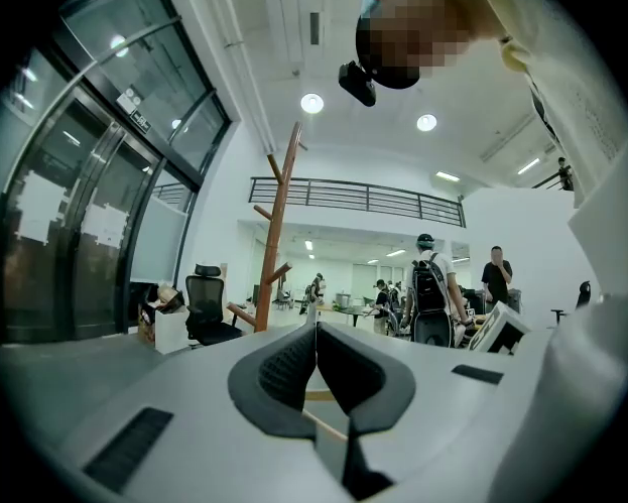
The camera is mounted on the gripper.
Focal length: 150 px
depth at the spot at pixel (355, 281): 279 inches
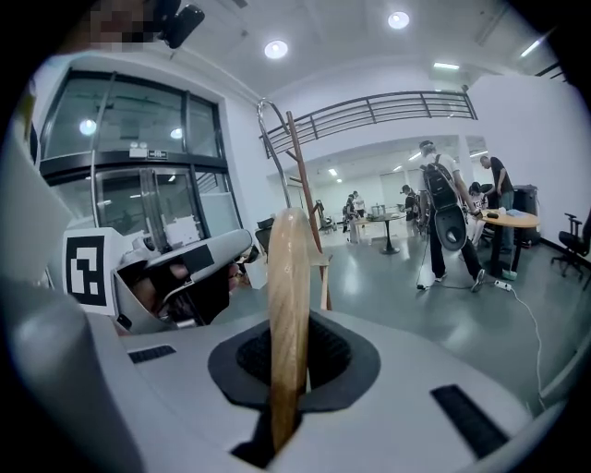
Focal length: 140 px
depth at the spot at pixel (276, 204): 178 inches
